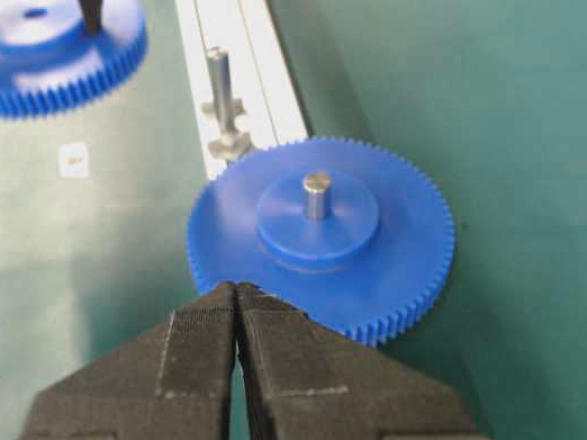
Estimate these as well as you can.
Which is the far one, the shaft at [218, 84] or the grey pin at [317, 191]? Reply in plain English. Comparing how far the shaft at [218, 84] and the grey pin at [317, 191] are from the camera, the farther is the shaft.
Estimate how far from the lens the tiny white tag at [72, 161] is. I need it in inches. Reply in plain English. The camera is separated from the tiny white tag at [72, 161] by 17.9 inches.
Determine the physical width of the tiny white tag at [72, 161]. I need it in inches. Reply in plain English. To grasp the tiny white tag at [72, 161], the gripper must open about 0.8 inches.
